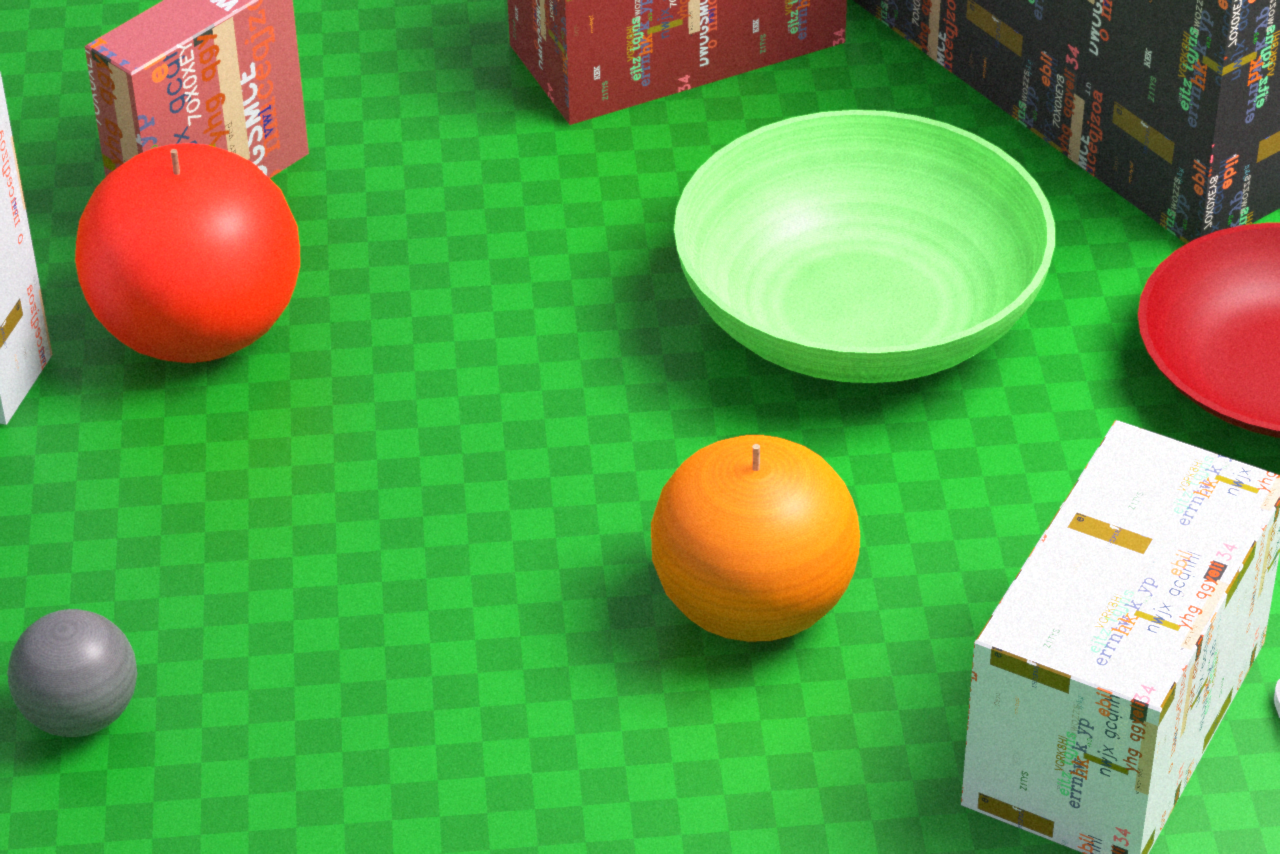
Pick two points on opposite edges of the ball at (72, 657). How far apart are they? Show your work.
Actual span ≈ 4.2 cm
Edge pixels: (72, 609), (72, 736)
Span in pixels = 736 − 609 = 127 px
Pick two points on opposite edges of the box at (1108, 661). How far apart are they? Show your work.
Actual span ≈ 14.0 cm
Edge pixels: (1018, 826), (1221, 456)
Span in pixels = √((1221 − 1018)² + (826 − 456)²) = 422 px
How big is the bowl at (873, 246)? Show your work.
Actual span ≈ 14.1 cm
Edge pixels: (677, 246), (1054, 246)
Span in pixels = 1054 − 677 = 377 px
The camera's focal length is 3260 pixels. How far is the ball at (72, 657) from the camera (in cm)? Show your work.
Depth = focal length × actual span ÷ span in pixels = 3260 × 4.2 ÷ 127 = 107.8 cm
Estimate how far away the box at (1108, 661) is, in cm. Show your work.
Depth = focal length × actual span ÷ span in pixels = 3260 × 14.0 ÷ 422 = 108.2 cm
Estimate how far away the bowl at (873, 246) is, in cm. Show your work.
Depth = focal length × actual span ÷ span in pixels = 3260 × 14.1 ÷ 377 = 121.9 cm
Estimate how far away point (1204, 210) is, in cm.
126.4
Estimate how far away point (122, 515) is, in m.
1.180
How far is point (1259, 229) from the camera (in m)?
1.252
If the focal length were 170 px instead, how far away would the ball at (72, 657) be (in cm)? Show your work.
Depth = focal length × actual span ÷ span in pixels = 170 × 4.2 ÷ 127 = 5.6 cm
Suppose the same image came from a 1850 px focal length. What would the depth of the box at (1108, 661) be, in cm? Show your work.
Depth = focal length × actual span ÷ span in pixels = 1850 × 14.0 ÷ 422 = 61.4 cm
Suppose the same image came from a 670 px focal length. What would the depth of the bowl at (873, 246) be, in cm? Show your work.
Depth = focal length × actual span ÷ span in pixels = 670 × 14.1 ÷ 377 = 25.1 cm
